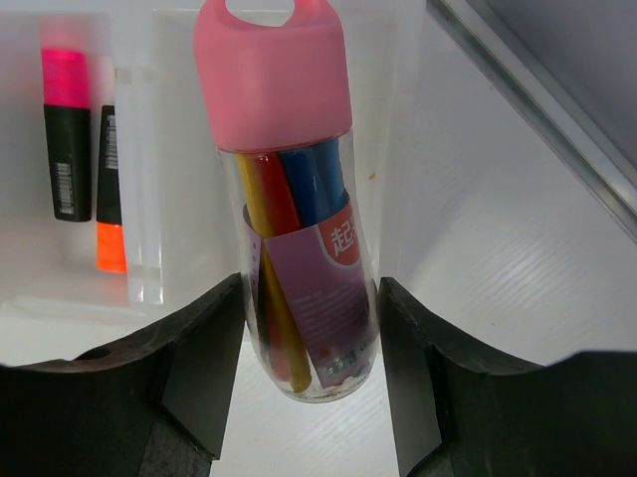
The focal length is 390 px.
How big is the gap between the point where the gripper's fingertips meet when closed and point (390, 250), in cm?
10.9

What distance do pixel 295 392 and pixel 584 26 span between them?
24.0 centimetres

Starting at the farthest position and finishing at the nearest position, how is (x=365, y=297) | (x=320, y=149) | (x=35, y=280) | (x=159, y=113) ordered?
1. (x=35, y=280)
2. (x=159, y=113)
3. (x=365, y=297)
4. (x=320, y=149)

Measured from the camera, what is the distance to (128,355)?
0.244 ft

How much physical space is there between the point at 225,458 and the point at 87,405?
0.29 metres

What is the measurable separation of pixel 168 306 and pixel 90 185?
12.3 centimetres

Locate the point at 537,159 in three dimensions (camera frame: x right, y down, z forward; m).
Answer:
(0.124, -0.045, 0.229)

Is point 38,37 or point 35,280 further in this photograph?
point 35,280

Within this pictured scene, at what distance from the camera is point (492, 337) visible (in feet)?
0.83

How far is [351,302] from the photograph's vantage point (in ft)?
0.43

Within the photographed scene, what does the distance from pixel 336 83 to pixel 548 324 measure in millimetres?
220

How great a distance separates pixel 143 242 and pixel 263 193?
9.5cm

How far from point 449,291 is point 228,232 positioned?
0.478ft

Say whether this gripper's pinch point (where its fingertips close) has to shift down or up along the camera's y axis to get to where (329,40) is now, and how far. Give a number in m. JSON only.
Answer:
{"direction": "up", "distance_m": 0.071}

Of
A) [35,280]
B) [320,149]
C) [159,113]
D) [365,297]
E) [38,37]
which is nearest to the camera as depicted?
[320,149]

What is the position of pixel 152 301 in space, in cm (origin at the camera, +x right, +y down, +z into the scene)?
(-8.4, 3.2, 18.7)

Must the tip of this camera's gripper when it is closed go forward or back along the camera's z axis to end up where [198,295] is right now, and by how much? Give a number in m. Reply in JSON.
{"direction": "forward", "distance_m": 0.071}

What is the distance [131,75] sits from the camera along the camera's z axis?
0.17 metres

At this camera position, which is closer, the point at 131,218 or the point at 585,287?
the point at 131,218

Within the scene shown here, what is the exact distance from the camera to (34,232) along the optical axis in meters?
0.25

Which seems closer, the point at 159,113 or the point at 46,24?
the point at 159,113

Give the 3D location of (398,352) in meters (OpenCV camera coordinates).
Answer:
(0.019, 0.032, 0.106)

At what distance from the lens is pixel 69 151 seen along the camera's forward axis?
9.55 inches

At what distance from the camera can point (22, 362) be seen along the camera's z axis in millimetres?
295

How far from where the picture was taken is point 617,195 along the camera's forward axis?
0.768 feet

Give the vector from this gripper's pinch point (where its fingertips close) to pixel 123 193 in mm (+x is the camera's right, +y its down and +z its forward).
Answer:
(-87, -38, 28)

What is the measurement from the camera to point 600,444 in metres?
0.03
